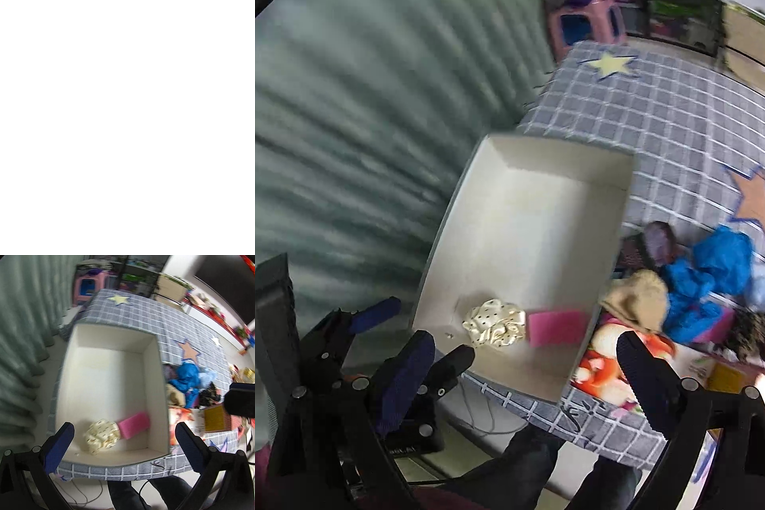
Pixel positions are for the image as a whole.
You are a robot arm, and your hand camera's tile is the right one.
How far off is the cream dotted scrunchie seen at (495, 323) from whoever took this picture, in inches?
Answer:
11.3 inches
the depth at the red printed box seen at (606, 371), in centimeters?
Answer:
23.1 centimeters
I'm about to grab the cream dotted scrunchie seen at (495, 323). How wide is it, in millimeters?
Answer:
82 millimeters
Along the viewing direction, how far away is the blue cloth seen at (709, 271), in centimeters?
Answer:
23.6 centimeters
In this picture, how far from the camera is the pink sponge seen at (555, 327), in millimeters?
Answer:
299 millimeters
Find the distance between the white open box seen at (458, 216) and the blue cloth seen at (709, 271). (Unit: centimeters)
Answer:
32.7 centimeters
